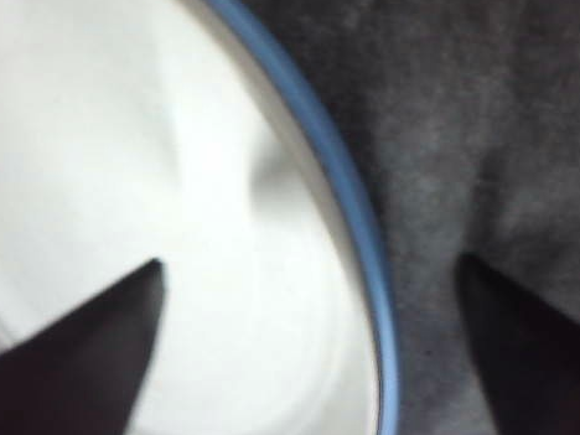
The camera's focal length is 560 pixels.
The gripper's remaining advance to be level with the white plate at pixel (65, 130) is 5.4 cm.
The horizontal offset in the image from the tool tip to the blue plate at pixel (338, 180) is 0.4 cm right.
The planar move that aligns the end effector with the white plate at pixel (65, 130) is 7.5 cm left and 1.4 cm up.
